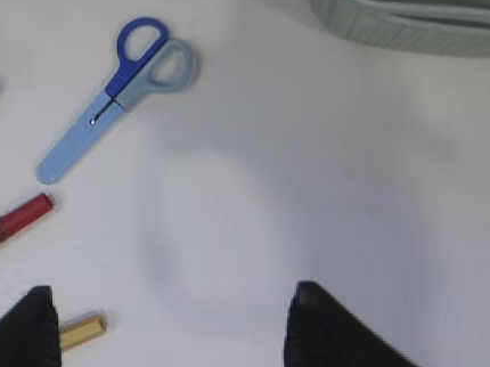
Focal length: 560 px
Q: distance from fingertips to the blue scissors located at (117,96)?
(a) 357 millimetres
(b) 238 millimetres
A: (b) 238 millimetres
